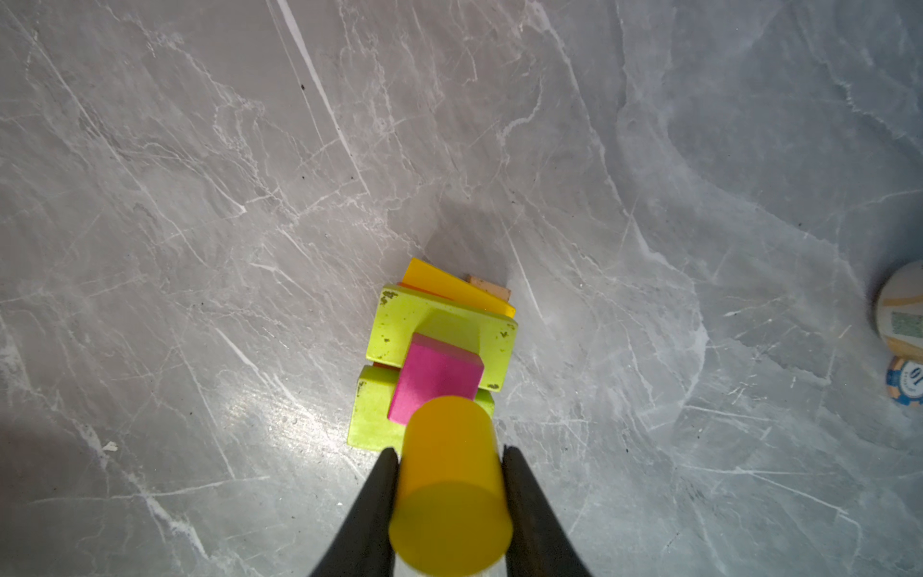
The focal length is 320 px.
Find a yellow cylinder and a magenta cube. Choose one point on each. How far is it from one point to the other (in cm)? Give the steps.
Yellow cylinder: at (450, 532), depth ≈ 7.7 cm
Magenta cube: at (440, 371), depth ≈ 12.3 cm
Offset across the image ≈ 2.4 cm
Depth offset = 12.3 − 7.7 = 4.6 cm
Straight-line distance = √(offset across the image² + depth offset²) = √(2.4² + 4.6²) = 5.2 cm
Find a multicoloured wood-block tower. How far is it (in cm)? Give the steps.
Location: (443, 329)
Edge pixels: (367, 348), (502, 383)
Apparent span = √((502 − 367)² + (383 − 348)²) = 139 px
Physical span ≈ 5.9 cm
Distance = focal length × physical span ÷ apparent span = 320 × 5.9 ÷ 139 = 13.6 cm
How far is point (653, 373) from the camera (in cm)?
21.2
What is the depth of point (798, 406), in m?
0.223
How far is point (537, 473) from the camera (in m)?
0.213
